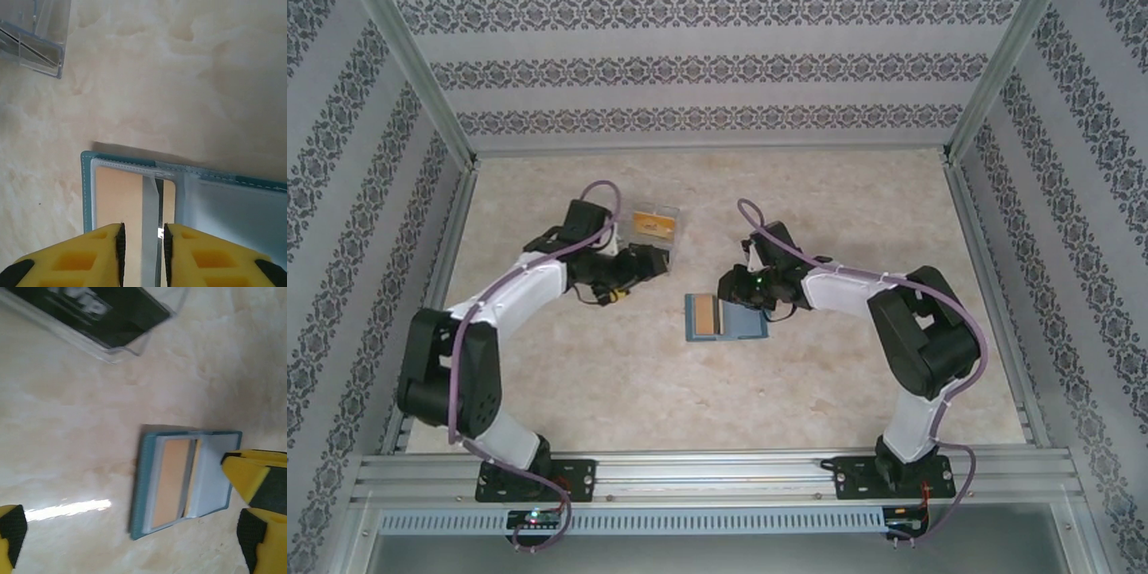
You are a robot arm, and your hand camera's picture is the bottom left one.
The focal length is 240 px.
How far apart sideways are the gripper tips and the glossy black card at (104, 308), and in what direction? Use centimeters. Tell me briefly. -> Best guess: 1.6 centimetres to the left.
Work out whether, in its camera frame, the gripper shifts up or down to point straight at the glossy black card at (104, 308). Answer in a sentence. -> The answer is up.
